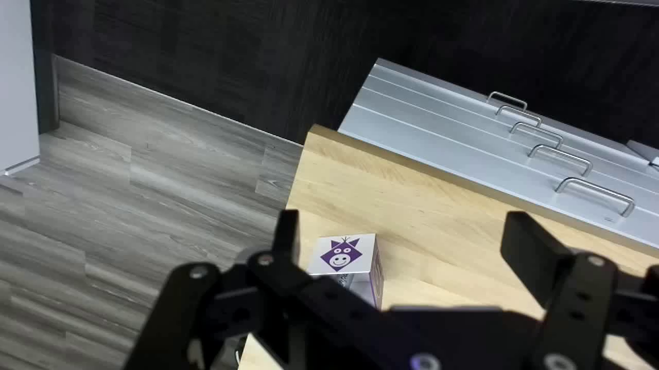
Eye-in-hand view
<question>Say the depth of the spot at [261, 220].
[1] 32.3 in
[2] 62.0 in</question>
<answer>2</answer>
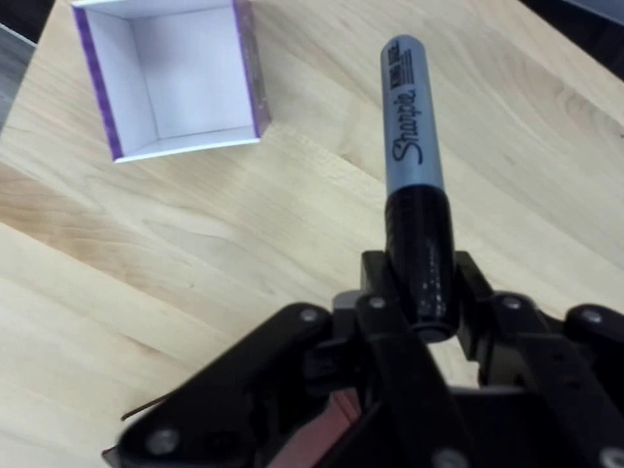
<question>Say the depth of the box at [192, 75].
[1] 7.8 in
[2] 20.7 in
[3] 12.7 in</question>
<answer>3</answer>
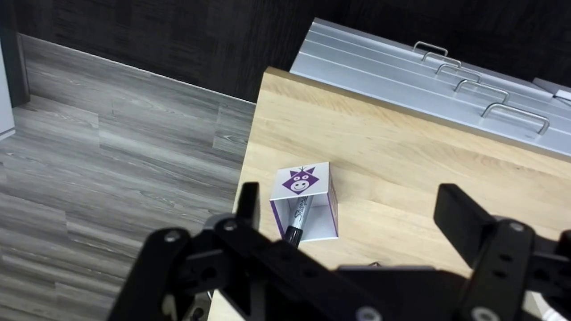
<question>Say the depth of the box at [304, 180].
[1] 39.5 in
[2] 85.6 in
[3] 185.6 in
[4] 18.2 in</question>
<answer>4</answer>
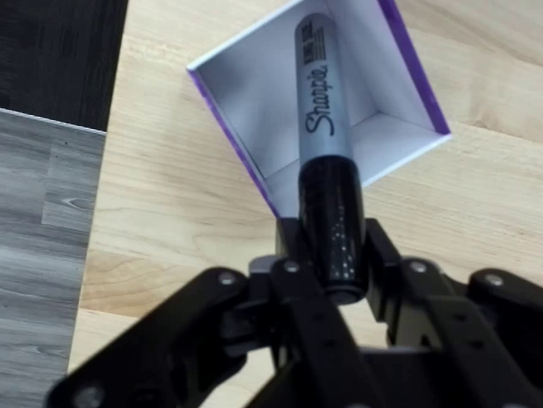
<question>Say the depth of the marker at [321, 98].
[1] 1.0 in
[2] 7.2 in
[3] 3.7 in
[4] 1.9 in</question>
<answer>2</answer>
